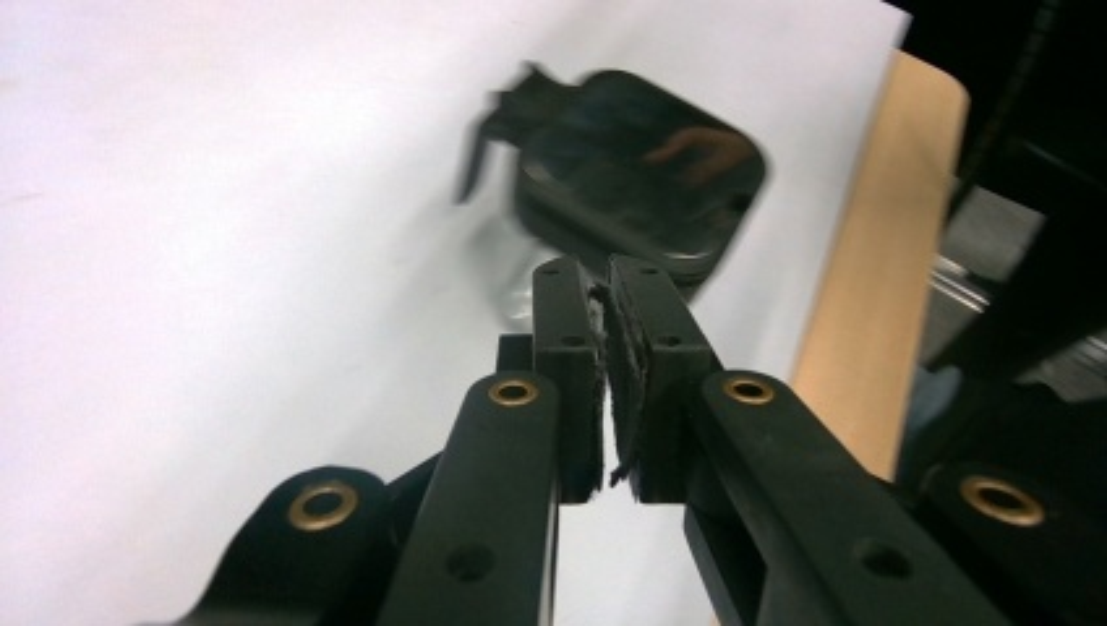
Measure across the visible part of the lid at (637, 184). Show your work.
Physical size ≈ 9.0 cm
Edge pixels: (494, 107), (733, 236)
Apparent size = sqrt((733 - 494)^2 + (236 - 107)^2) = 272 px
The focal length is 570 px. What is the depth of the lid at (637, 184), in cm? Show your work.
Distance = focal length * physical size / apparent size = 570 * 9.0 / 272 = 18.9 cm
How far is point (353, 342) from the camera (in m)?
0.226
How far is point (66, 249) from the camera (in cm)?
22.2
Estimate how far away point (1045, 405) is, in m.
0.300
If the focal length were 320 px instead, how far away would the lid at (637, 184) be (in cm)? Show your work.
Distance = focal length * physical size / apparent size = 320 * 9.0 / 272 = 10.6 cm
